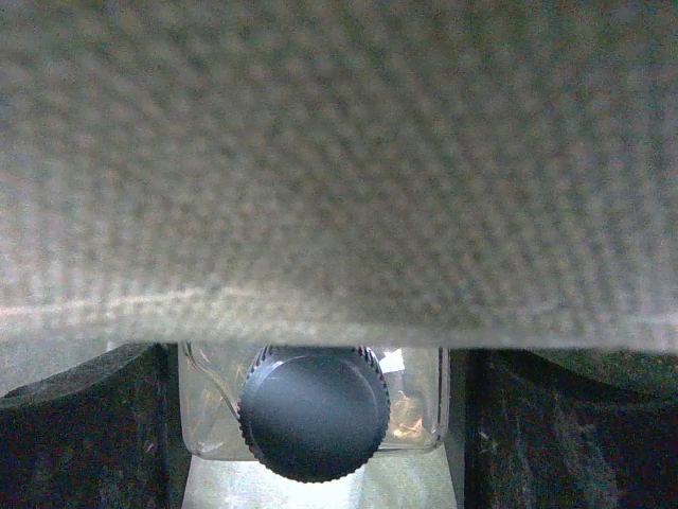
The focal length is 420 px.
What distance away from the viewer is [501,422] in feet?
0.261

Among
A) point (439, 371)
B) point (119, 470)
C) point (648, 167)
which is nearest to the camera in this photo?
point (648, 167)

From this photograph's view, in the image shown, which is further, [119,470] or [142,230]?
[119,470]

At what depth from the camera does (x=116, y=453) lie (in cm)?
7.7

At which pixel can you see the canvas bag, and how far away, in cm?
(339,159), 4.9 cm

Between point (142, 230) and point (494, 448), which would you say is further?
point (494, 448)

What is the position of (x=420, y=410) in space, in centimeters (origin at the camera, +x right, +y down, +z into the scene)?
(2.0, 3.9, 10.4)

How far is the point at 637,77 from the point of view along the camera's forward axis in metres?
0.042

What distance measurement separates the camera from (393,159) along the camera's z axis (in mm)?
49

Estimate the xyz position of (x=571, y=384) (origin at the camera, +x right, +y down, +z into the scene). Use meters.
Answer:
(0.037, 0.020, 0.066)

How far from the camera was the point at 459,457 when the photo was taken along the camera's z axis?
0.348 feet

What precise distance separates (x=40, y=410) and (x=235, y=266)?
0.036 metres

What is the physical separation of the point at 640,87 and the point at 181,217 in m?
0.053

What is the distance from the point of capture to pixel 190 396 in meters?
0.102

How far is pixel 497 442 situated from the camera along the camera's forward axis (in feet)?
0.270

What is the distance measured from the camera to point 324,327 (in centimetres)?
5.8

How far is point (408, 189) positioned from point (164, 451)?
88 mm

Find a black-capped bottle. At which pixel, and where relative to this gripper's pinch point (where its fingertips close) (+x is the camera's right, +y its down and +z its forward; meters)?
(317, 408), offset (0.003, 0.009, -0.075)

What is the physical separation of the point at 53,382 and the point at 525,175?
90mm
